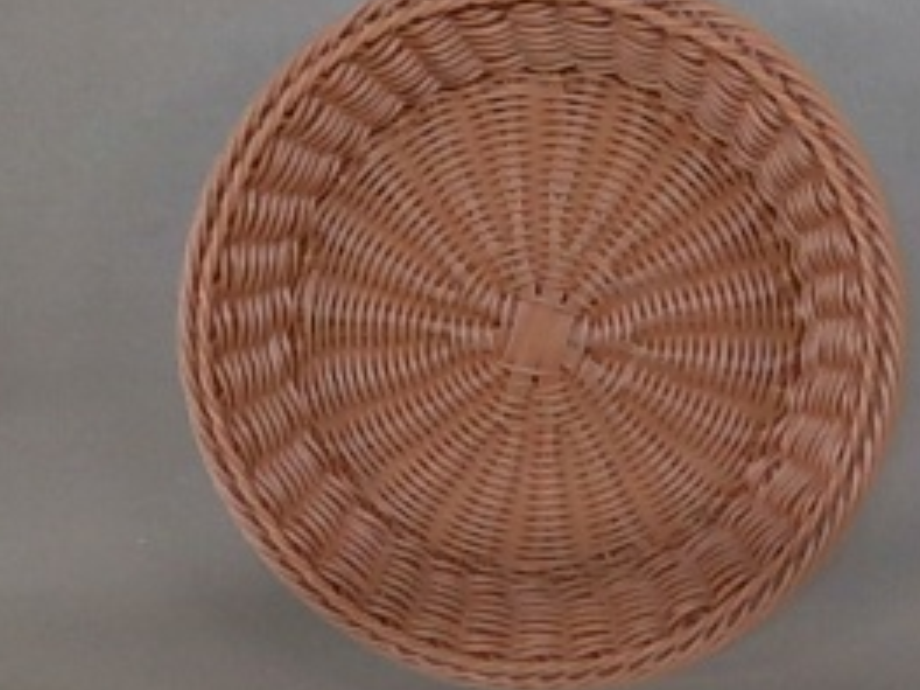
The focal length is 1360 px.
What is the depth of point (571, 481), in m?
0.605
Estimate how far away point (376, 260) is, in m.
0.587
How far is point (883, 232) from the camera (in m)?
0.528
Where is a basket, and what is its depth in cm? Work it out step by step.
Pixel: (543, 327)
Edge pixels: (183, 323), (900, 323)
Size in the image = 900 - 183 = 717 px
Real size ≈ 28.8 cm
Depth = focal length * real size / size in the image = 1360 * 28.8 / 717 = 54.6 cm
